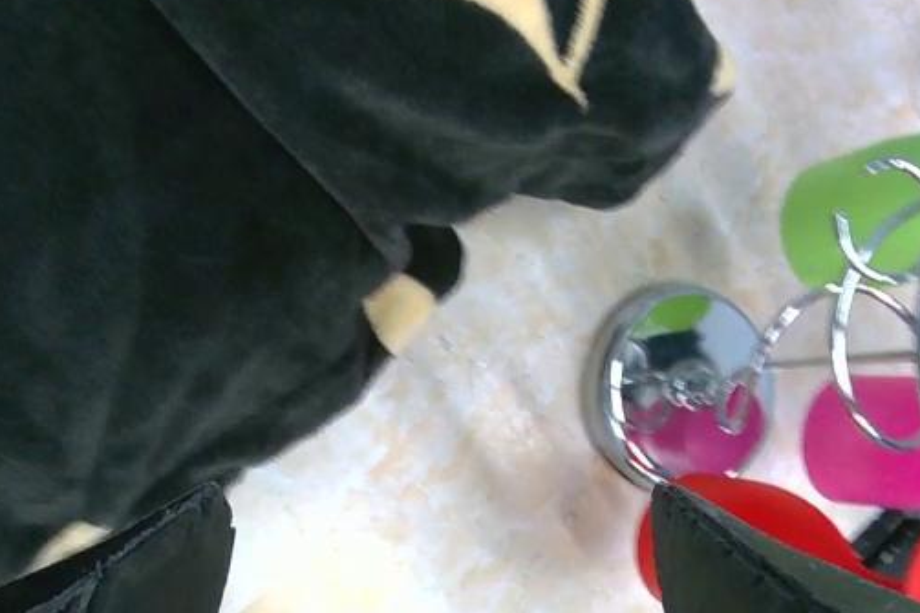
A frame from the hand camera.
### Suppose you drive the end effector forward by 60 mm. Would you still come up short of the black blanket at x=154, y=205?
Yes

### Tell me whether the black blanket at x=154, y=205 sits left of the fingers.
Yes

